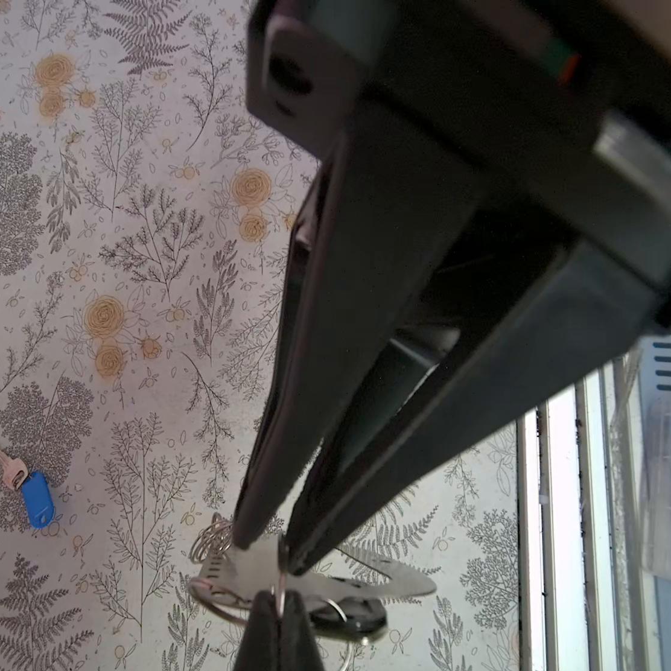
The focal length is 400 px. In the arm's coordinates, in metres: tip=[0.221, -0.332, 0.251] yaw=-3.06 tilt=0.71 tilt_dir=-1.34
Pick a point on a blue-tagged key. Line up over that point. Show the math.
Blue-tagged key: at (35, 498)
Spot straight below the gripper: (313, 522)
Offset right in the picture ≈ -0.231 m
Offset up in the picture ≈ 0.019 m
Picture right, in the arm's axes = (cos(yaw), sin(yaw)) = (cos(-3.06), sin(-3.06)) = (-0.997, -0.082)
Picture up, in the arm's axes = (-sin(yaw), cos(yaw)) = (0.082, -0.997)
Move = offset right * picture right + offset up * picture up = -0.231 * (-0.997, -0.082) + 0.019 * (0.082, -0.997) = (0.232, 0.000) m
Target = tip + move = (0.221, -0.332) + (0.232, 0.000) = (0.453, -0.332) m
Length of the move = sqrt(0.232^2 + 0.000^2) = 0.232 m
Lined up already (within 0.02 m)? 0.232 >= 0.02, so no
